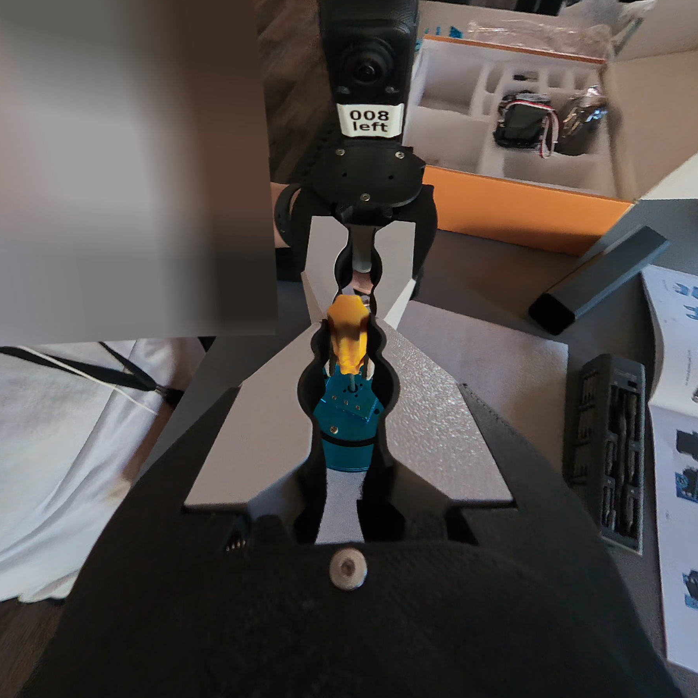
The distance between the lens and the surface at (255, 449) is 0.075 m.
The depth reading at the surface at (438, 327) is 0.362 m.
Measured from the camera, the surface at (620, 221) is 0.441 m away.
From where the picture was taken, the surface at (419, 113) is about 0.445 m away.
